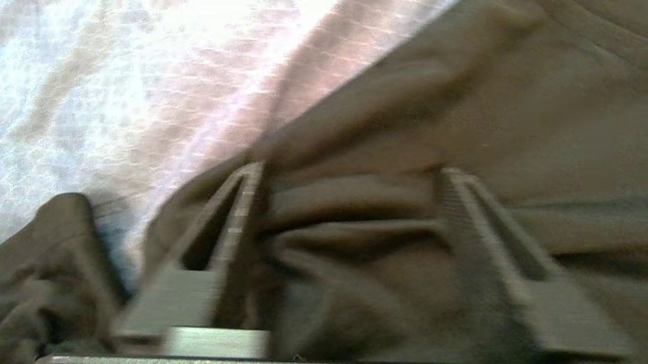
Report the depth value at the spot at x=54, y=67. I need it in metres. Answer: ~0.189 metres
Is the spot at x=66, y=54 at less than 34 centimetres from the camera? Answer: yes
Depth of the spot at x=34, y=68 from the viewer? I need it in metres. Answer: ~0.192 metres
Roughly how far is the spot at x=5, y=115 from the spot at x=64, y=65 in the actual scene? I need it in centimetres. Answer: ~4.5 centimetres
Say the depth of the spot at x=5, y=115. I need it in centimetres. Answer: ~19.0 centimetres
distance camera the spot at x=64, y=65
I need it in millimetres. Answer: ~189 millimetres
